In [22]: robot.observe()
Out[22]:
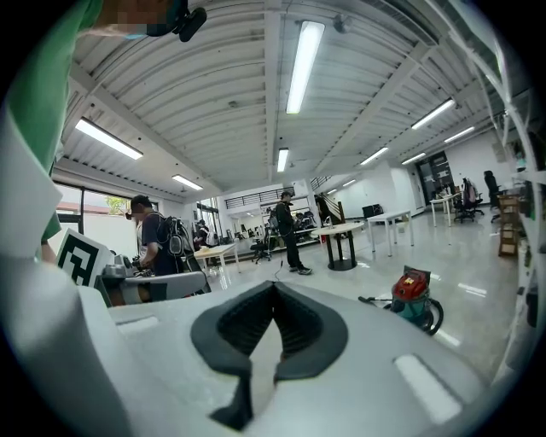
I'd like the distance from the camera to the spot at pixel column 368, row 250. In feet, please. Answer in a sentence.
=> In this image, the depth of the spot at pixel column 368, row 250 is roughly 8.4 feet.
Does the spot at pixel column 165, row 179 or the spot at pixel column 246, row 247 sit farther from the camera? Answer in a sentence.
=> Given the spot at pixel column 165, row 179 and the spot at pixel column 246, row 247, the farther one from the lens is the spot at pixel column 246, row 247.
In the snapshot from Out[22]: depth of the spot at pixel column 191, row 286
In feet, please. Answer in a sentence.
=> The depth of the spot at pixel column 191, row 286 is 0.4 feet.
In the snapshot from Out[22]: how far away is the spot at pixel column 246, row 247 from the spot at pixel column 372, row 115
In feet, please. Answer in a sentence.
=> The straight-line distance between the spot at pixel column 372, row 115 and the spot at pixel column 246, row 247 is 16.0 feet.
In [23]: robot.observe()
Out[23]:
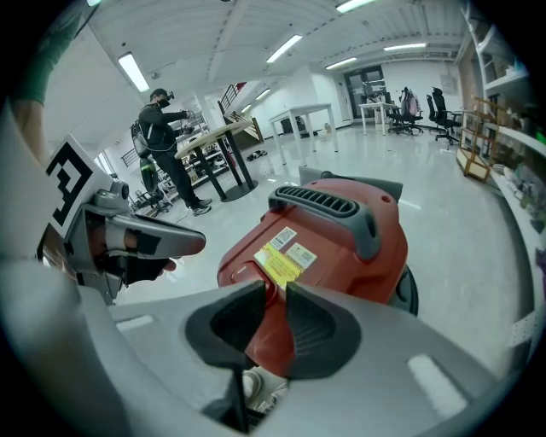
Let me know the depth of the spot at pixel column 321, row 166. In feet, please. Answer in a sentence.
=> Measured from the camera, the spot at pixel column 321, row 166 is 4.9 feet away.
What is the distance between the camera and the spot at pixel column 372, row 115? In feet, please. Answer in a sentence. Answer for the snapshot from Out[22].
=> The spot at pixel column 372, row 115 is at a depth of 5.5 feet.
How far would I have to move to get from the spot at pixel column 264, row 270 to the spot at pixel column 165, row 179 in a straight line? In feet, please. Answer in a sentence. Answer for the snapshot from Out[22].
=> Measured point to point, the spot at pixel column 264, row 270 and the spot at pixel column 165, row 179 are 11.9 feet apart.
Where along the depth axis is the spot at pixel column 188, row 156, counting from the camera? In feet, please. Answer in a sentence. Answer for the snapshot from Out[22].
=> The spot at pixel column 188, row 156 is at a depth of 7.7 feet.
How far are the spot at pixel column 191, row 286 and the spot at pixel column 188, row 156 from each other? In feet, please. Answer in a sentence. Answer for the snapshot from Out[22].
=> The spot at pixel column 191, row 286 and the spot at pixel column 188, row 156 are 10.5 feet apart.
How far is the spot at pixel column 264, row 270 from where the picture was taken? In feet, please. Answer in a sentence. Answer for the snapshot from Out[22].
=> From where the picture was taken, the spot at pixel column 264, row 270 is about 9.8 feet away.
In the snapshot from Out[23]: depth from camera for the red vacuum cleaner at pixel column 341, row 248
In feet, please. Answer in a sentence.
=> Along the camera's viewing axis, the red vacuum cleaner at pixel column 341, row 248 is 0.4 feet out.
